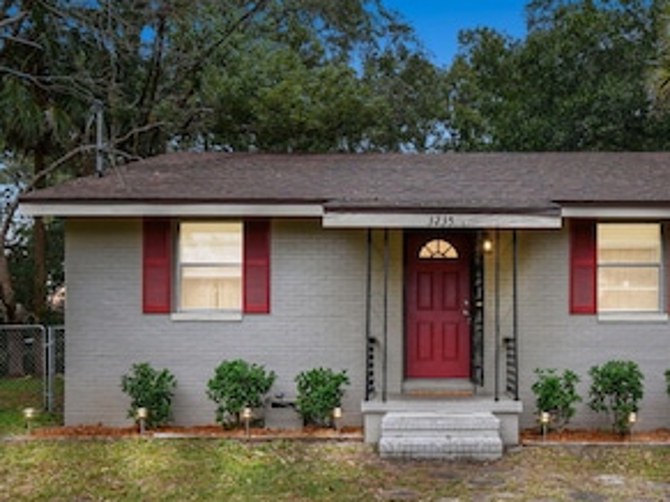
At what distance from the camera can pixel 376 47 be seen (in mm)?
24450

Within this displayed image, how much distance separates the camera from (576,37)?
759 inches

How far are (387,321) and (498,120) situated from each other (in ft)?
48.4

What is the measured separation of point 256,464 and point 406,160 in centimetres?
687

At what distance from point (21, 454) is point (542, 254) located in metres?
7.26

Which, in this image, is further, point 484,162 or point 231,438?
point 484,162

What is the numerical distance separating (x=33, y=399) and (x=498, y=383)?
30.6ft

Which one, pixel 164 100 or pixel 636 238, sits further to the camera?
pixel 164 100

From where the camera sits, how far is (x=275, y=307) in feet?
32.1

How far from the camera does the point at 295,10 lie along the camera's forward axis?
72.3ft

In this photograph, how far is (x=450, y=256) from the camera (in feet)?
32.6

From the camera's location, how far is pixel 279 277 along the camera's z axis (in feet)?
32.4

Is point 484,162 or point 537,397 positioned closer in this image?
point 537,397

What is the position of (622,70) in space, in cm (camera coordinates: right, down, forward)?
(833, -514, 1861)

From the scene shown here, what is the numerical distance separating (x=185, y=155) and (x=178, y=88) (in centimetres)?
683

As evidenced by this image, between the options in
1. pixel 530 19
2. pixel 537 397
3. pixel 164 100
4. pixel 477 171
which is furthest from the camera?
pixel 530 19

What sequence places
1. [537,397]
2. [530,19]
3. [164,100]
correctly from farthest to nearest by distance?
[530,19]
[164,100]
[537,397]

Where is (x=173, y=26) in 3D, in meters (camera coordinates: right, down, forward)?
(-3.75, -5.35, 17.84)

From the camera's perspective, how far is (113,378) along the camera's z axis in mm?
9948

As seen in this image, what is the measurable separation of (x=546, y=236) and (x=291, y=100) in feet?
32.0

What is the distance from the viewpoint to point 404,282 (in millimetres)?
9882

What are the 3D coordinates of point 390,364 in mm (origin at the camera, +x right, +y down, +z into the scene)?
(852, 1709, 9550)

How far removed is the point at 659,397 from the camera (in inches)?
346
